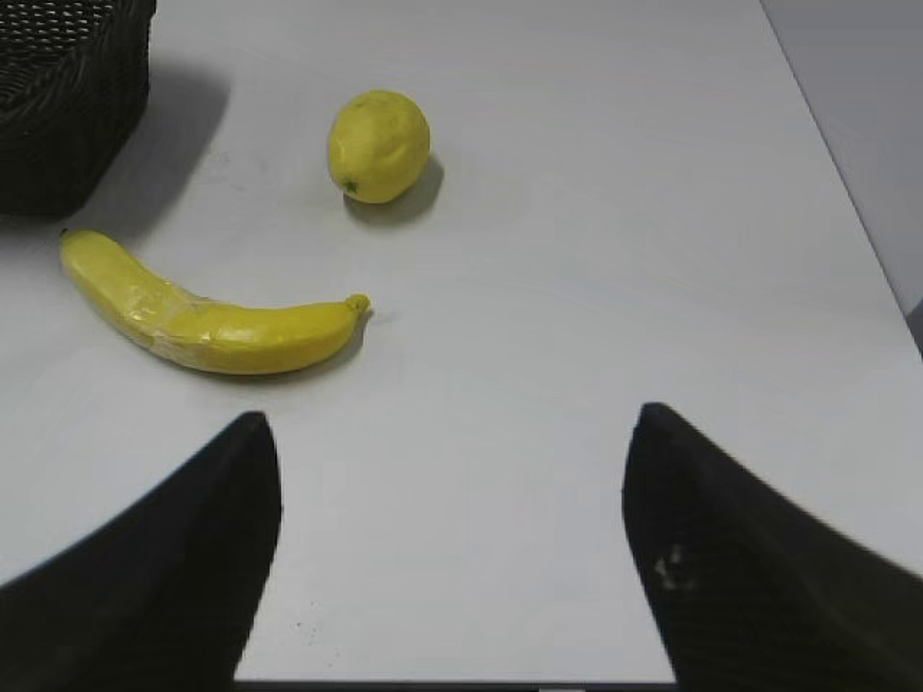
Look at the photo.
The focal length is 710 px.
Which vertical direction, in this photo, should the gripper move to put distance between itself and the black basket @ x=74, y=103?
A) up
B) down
B)
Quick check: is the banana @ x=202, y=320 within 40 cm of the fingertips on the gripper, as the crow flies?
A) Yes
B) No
A)
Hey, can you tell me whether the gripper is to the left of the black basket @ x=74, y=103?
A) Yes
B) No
B)
